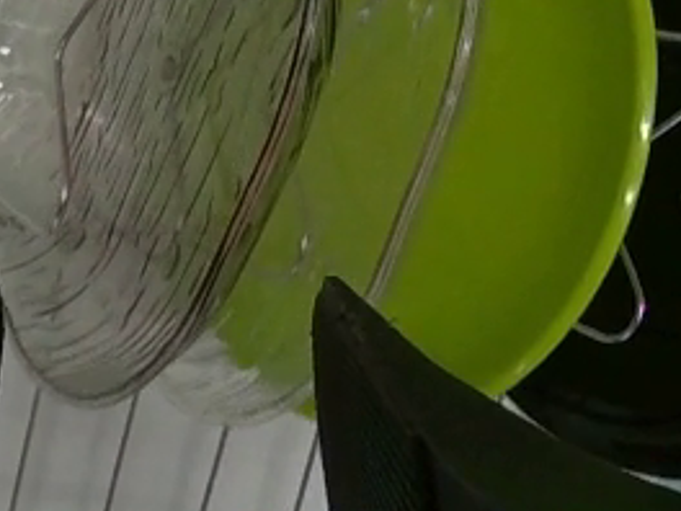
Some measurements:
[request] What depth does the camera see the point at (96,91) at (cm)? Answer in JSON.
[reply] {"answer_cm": 21.6}
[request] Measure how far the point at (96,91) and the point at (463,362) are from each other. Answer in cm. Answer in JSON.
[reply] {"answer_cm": 9.7}
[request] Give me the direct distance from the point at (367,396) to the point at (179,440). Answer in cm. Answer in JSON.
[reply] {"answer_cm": 24.4}
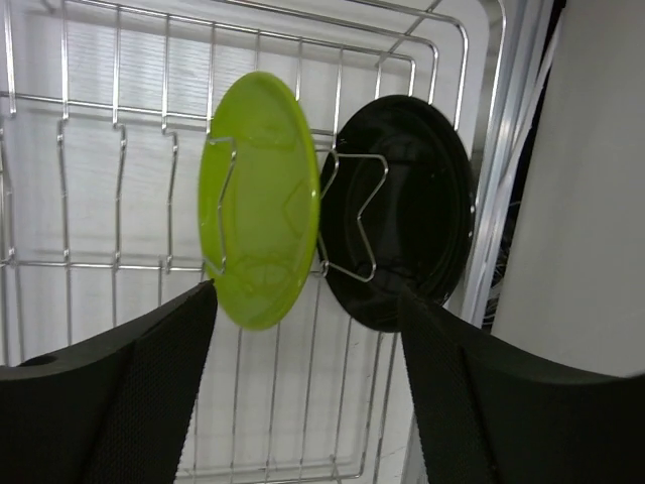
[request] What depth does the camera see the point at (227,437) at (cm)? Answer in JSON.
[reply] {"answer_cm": 35.2}
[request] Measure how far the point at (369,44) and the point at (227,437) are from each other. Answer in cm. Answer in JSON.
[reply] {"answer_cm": 35.3}
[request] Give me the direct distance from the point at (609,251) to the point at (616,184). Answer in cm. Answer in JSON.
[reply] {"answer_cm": 5.5}
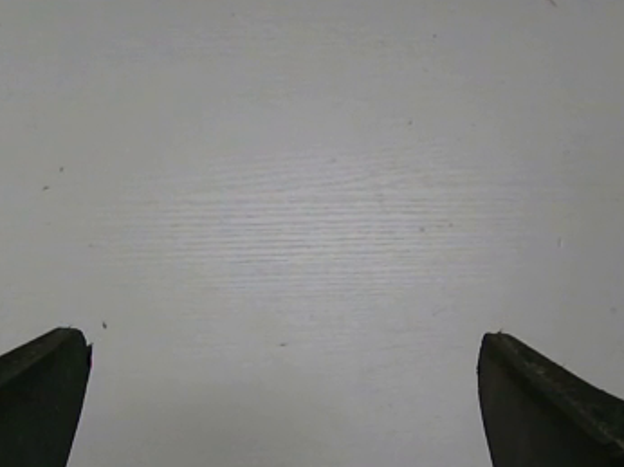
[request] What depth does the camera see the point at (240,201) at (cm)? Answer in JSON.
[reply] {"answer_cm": 45.4}
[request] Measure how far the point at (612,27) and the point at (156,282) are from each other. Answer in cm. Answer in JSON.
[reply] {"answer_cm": 36.0}
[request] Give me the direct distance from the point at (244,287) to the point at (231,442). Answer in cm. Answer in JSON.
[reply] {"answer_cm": 9.4}
